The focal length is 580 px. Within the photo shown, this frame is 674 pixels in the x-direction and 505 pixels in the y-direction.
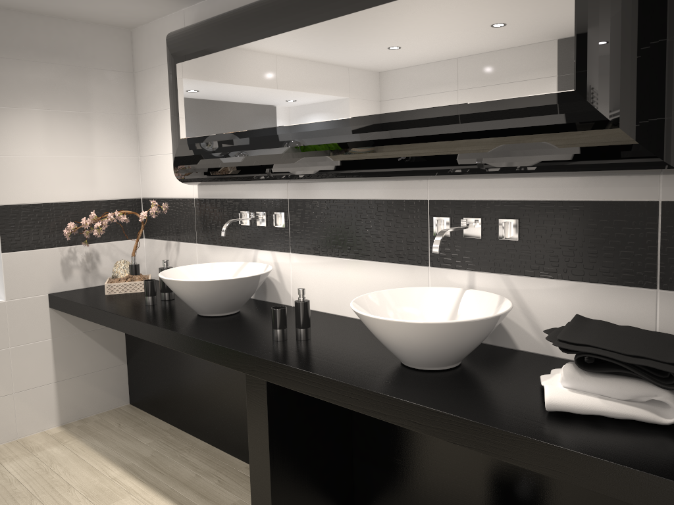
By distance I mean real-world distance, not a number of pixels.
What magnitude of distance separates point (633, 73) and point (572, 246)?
2.04 feet

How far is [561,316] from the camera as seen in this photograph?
205 centimetres

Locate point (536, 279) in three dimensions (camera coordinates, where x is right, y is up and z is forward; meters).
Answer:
(0.72, -0.16, 2.10)

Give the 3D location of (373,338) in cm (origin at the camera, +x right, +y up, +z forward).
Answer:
(15, -43, 239)

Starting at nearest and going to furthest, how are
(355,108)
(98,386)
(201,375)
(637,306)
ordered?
(637,306), (355,108), (201,375), (98,386)

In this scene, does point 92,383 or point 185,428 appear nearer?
point 185,428

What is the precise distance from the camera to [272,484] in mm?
2218

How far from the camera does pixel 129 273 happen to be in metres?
3.64

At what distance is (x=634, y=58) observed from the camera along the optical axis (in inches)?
63.3

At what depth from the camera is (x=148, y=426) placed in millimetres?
3625

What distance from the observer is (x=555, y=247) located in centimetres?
204

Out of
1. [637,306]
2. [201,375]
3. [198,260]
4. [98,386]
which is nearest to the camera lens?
[637,306]

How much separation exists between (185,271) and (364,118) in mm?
1389

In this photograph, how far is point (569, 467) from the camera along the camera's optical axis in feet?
4.56

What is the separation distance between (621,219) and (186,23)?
2.68m

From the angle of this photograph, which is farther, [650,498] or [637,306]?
[637,306]

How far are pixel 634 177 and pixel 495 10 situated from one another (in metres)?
0.68

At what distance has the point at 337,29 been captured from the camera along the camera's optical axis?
2292mm

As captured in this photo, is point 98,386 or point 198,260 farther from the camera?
point 98,386

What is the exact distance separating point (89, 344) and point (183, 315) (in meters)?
1.26

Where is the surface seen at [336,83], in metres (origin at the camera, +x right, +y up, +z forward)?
(0.00, 0.60, 2.32)

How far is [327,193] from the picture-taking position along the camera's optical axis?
2778 mm

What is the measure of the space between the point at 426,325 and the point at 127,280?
2361 millimetres
